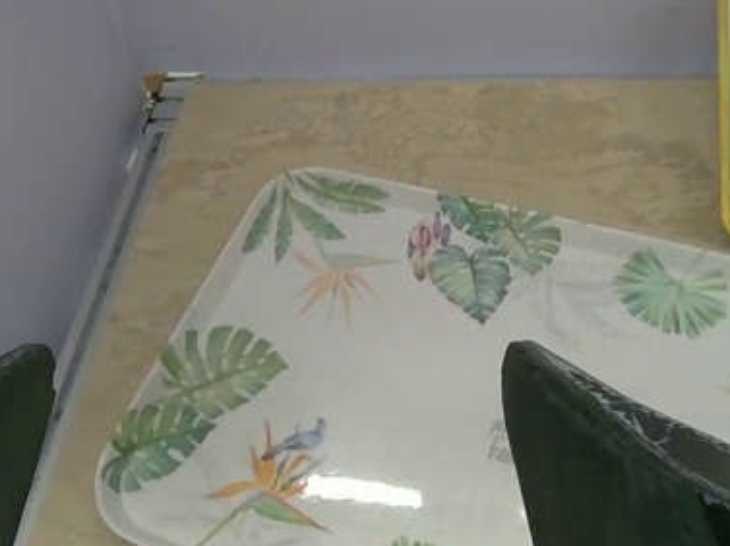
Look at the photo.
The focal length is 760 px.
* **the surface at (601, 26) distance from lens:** 25.3 inches
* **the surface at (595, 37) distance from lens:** 25.6 inches
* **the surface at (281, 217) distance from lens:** 23.1 inches
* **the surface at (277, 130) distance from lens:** 25.7 inches
